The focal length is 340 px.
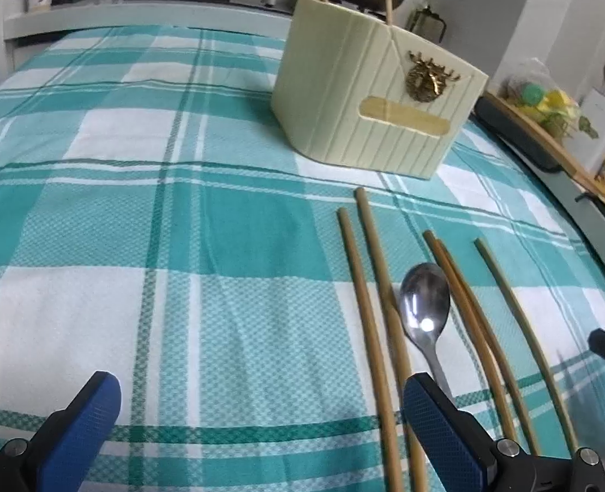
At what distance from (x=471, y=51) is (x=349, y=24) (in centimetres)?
101.9

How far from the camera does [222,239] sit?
17.8 cm

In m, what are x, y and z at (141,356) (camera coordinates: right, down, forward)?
(-0.064, 0.044, 0.119)

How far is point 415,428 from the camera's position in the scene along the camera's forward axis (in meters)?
0.10

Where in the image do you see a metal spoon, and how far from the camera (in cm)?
[424,308], 16.8 cm

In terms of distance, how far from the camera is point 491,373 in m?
0.16

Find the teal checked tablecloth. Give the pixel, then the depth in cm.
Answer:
(133,223), 16.7 cm

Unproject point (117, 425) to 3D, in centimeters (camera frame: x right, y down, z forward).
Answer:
(-6.7, 6.5, 9.7)

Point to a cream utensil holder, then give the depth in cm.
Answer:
(372, 92), 23.0 cm

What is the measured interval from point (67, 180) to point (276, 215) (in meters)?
0.14

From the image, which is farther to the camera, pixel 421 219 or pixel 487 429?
pixel 421 219

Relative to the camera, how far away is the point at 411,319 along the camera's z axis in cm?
16.8

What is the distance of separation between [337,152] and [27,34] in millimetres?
681

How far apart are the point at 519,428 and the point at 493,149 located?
52.3 cm

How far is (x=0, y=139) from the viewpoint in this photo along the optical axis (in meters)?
0.18

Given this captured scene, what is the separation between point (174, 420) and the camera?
106mm

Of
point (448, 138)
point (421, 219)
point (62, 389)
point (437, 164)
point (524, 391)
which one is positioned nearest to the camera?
point (62, 389)

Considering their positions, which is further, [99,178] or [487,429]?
[99,178]

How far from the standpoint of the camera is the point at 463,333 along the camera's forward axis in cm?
18.5

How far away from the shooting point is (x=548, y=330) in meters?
0.22
